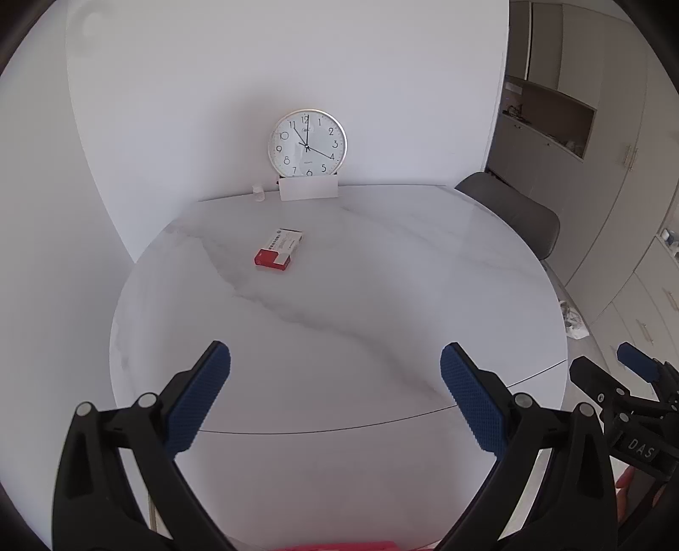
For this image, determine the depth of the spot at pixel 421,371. Approx. 17.4 in
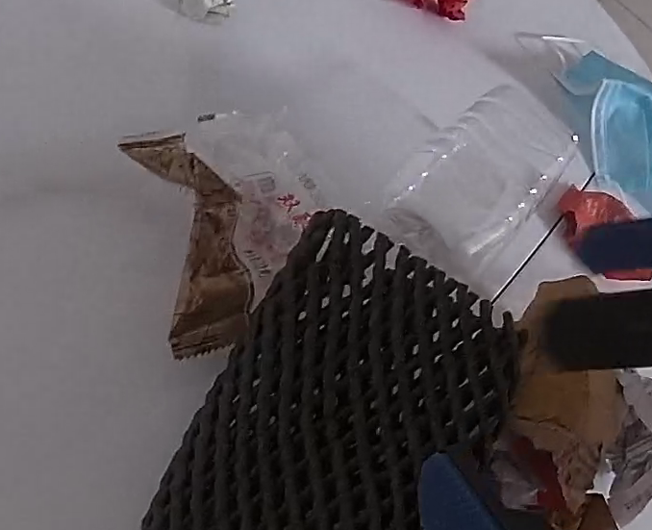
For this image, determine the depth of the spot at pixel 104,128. Approx. 11.2 in
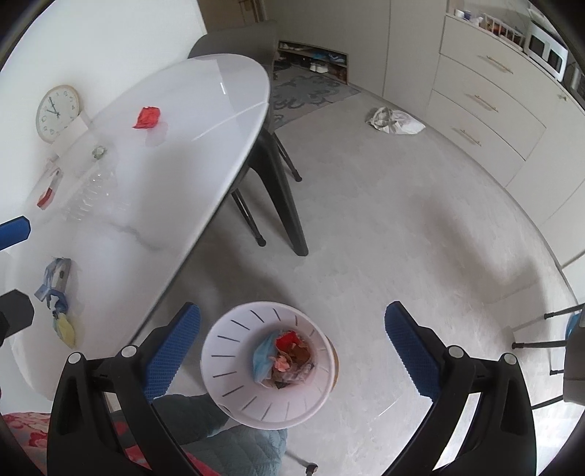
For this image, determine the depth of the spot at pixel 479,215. Approx. 39.2 in
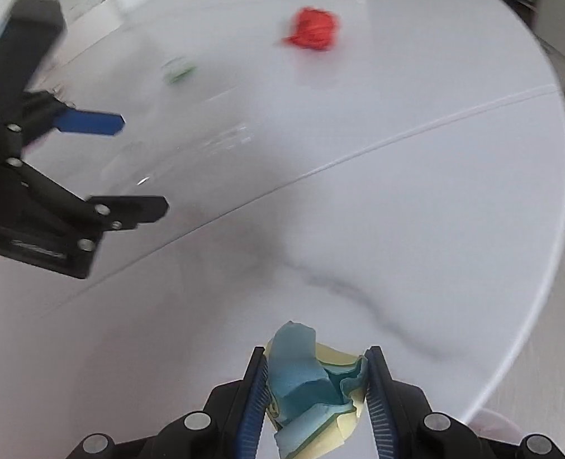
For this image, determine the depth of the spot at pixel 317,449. Approx. 3.9 in
